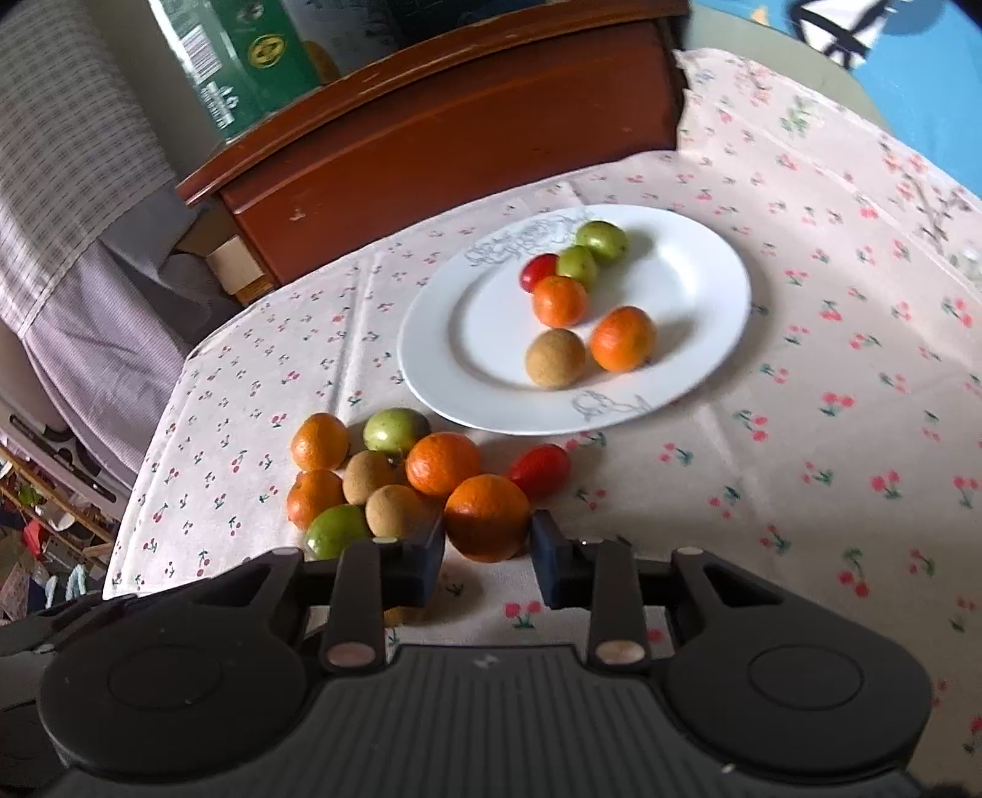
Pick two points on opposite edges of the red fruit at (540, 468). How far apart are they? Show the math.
Physical size ~ 2.0 cm
Edges: (526, 452), (559, 489)
Size in the image = sqrt((559 - 526)**2 + (489 - 452)**2) = 50 px
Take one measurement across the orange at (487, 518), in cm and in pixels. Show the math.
Physical size ~ 2.8 cm
Edges: (487, 474), (487, 561)
Size in the image = 561 - 474 = 87 px
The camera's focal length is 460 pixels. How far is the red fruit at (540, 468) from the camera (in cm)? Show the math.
Distance = focal length * physical size / size in the image = 460 * 2.0 / 50 = 18.4 cm
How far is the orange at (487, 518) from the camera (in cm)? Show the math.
Distance = focal length * physical size / size in the image = 460 * 2.8 / 87 = 14.8 cm
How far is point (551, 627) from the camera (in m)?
0.150
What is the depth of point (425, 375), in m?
0.246
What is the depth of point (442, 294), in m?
0.299
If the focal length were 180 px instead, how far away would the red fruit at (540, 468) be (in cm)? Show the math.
Distance = focal length * physical size / size in the image = 180 * 2.0 / 50 = 7.2 cm
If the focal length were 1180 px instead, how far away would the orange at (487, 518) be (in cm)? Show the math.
Distance = focal length * physical size / size in the image = 1180 * 2.8 / 87 = 38.0 cm
